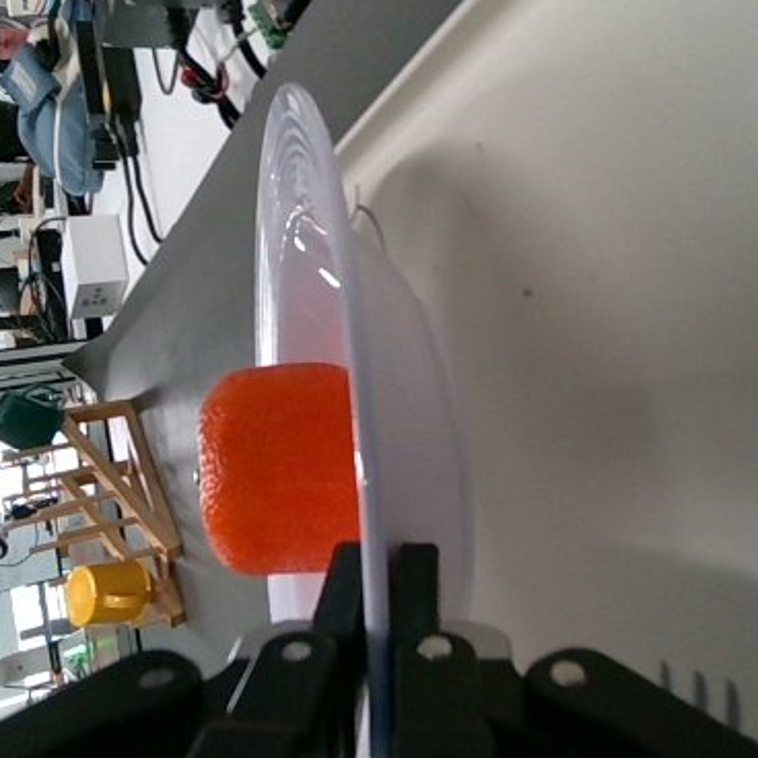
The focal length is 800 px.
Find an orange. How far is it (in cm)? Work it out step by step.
Location: (272, 421)
Endpoints: (273, 368), (282, 572)
Size in pixels = √((282 − 273)² + (572 − 368)²) = 204 px
Actual size ≈ 5.6 cm
Distance from the camera = focal length × actual size ÷ size in pixels = 800 × 5.6 ÷ 204 = 22.0 cm
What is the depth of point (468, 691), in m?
0.109
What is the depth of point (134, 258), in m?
1.001
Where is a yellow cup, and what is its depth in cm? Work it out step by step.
Location: (101, 594)
Endpoints: (106, 564), (111, 623)
Size in pixels = √((111 − 106)² + (623 − 564)²) = 59 px
Actual size ≈ 6.5 cm
Distance from the camera = focal length × actual size ÷ size in pixels = 800 × 6.5 ÷ 59 = 88.1 cm
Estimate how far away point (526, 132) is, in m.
0.224
